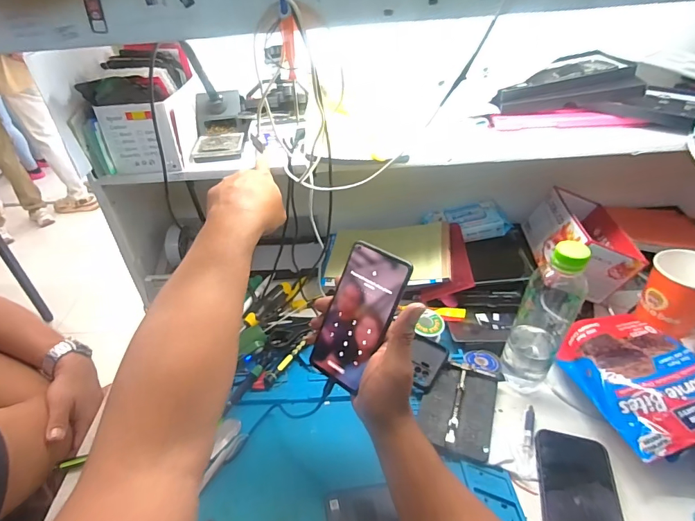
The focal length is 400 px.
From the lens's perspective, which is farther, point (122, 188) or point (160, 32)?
point (122, 188)

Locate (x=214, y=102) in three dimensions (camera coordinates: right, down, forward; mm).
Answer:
(-201, -237, 577)

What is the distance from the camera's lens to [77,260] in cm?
190.2

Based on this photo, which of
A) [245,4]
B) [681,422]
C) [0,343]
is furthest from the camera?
[0,343]

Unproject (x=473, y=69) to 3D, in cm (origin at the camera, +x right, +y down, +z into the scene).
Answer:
(17.3, -26.7, 57.6)

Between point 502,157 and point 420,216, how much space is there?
25.6cm

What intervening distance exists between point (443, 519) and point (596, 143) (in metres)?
0.500

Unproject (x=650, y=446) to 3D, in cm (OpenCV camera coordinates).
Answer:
(33.4, 20.7, 47.9)

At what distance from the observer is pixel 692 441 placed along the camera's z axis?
47.3 centimetres

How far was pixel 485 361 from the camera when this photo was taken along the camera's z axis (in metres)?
0.603

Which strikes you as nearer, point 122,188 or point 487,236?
point 122,188

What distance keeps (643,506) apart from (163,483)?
0.503 m

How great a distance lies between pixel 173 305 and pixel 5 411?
35.5cm

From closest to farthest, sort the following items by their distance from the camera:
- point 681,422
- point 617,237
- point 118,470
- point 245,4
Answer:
point 118,470 → point 245,4 → point 681,422 → point 617,237

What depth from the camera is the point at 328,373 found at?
17.64 inches

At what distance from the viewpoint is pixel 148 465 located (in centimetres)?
25.4

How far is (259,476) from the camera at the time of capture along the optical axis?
48.1cm

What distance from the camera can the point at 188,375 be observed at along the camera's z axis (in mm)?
295

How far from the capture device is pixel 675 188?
2.603 feet

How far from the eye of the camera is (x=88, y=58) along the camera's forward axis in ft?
1.644

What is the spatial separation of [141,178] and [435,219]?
52.8 cm

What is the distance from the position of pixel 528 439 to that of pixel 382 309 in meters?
0.270

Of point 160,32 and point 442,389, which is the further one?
point 442,389
